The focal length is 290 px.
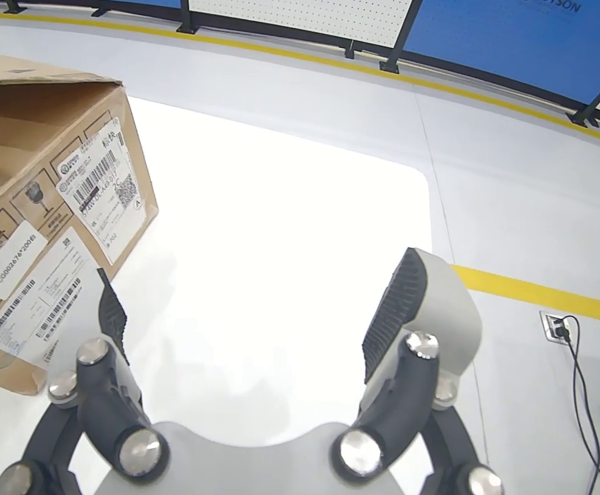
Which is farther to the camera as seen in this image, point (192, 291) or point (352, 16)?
point (352, 16)

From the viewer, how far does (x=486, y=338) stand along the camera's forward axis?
1083 mm

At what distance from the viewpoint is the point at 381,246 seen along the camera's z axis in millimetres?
400

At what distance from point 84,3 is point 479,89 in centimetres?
304.1

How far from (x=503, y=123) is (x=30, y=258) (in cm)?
251.4

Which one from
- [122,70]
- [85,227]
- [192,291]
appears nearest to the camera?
[85,227]

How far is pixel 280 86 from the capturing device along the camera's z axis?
175.5 cm

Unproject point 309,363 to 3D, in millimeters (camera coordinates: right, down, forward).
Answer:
(7, 118, 298)

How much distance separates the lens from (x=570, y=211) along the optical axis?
1620 mm

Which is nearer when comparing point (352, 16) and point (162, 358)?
point (162, 358)

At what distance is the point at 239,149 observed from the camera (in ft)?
1.47

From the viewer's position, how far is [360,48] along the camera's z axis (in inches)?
84.51

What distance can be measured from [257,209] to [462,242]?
1.19 m

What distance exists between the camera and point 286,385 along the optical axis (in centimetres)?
28.2

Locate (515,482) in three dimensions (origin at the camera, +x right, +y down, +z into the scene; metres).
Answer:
(0.589, 0.642, 0.841)

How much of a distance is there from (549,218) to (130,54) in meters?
2.52

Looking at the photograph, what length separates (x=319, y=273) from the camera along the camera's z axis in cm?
35.7
